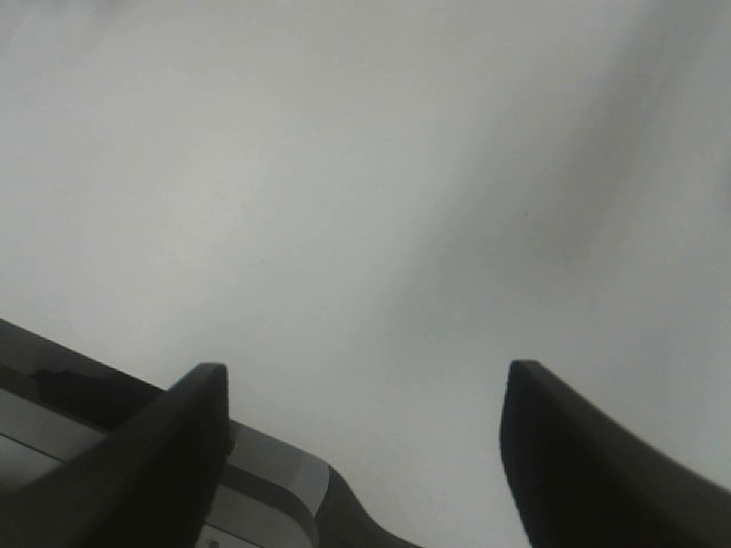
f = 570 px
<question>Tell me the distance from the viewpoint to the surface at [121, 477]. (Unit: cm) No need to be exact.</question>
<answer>8 centimetres</answer>
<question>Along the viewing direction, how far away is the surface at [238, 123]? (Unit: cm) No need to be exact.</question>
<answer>31 centimetres</answer>
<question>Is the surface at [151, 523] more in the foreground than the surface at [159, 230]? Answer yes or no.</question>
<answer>yes</answer>
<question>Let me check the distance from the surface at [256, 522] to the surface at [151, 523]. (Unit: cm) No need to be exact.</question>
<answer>26 centimetres</answer>
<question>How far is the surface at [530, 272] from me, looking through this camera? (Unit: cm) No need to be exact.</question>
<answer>32 centimetres</answer>
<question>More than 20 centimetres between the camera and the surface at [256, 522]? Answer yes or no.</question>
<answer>yes</answer>
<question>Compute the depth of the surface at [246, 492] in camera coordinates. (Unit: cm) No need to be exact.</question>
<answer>32 centimetres</answer>
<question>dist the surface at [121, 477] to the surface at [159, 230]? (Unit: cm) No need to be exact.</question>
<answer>26 centimetres</answer>
